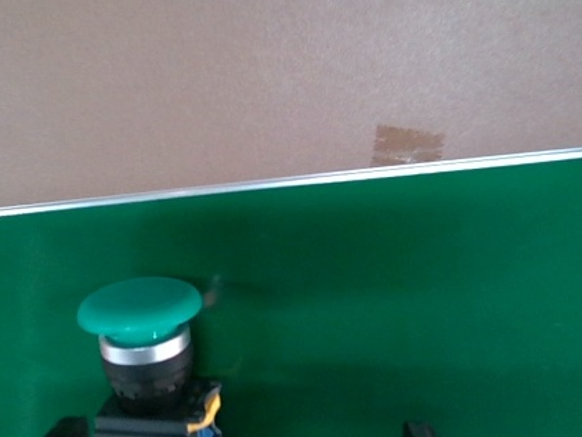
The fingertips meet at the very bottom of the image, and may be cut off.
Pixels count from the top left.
Q: How far sideways, vertically and forward or back is the button seen at (x=140, y=311) from the tool tip, in meters? Roughly is fine.
A: 0.04 to the left, 0.04 up, 0.01 forward
